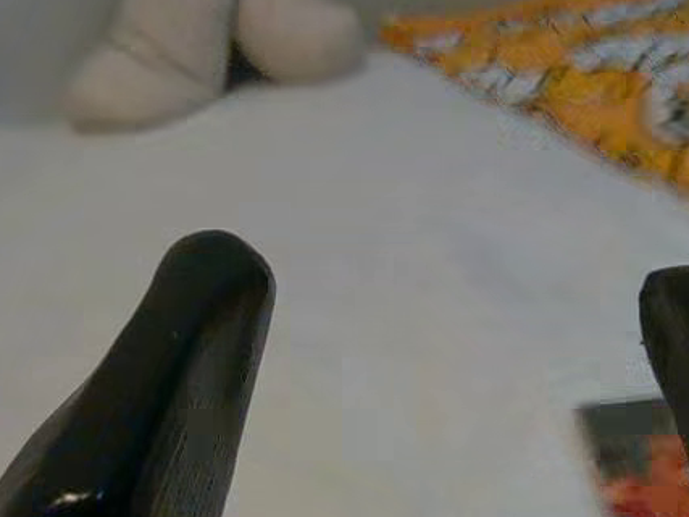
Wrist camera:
The surface at (581, 407) and the surface at (234, 52) are eighty-seven centimetres apart.
From the look of it, the surface at (565, 503) is thirty-one centimetres from the camera.
The z-distance from the camera to the surface at (444, 33) is one hundred eleven centimetres.
In the real scene, the surface at (584, 214) and the surface at (565, 503) are separated by thirty centimetres, point to point.
The distance from the surface at (583, 160) to the surface at (346, 391) is thirty-eight centimetres.
